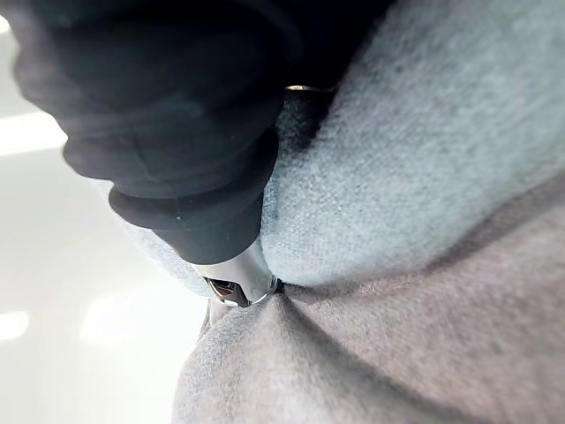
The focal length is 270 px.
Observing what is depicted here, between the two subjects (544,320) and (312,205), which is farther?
(312,205)

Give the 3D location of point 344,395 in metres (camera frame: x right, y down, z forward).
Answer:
(0.017, 0.042, 0.064)

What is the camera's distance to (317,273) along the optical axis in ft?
0.254

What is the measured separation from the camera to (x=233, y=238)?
69mm

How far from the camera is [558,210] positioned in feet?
0.147

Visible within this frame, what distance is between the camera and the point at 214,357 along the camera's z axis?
10.0cm

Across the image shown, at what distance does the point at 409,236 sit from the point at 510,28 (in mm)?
42

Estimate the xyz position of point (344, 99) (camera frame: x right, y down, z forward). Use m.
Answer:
(0.015, -0.026, 0.057)

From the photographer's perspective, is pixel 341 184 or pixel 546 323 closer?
pixel 546 323

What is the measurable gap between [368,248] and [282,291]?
0.041m

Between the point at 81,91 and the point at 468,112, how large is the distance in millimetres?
66

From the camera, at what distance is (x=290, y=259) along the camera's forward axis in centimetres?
8.0

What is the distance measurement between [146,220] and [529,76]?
0.079 metres

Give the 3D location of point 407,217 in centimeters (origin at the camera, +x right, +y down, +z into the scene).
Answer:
(3.1, -0.1, 6.2)

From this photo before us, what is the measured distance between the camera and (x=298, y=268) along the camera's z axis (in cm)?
8.1

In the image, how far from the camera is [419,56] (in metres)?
0.046

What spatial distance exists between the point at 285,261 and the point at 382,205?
33 millimetres

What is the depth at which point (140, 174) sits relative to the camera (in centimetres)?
5.6

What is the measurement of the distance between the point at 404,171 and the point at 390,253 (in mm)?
22

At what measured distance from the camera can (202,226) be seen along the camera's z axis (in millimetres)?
65
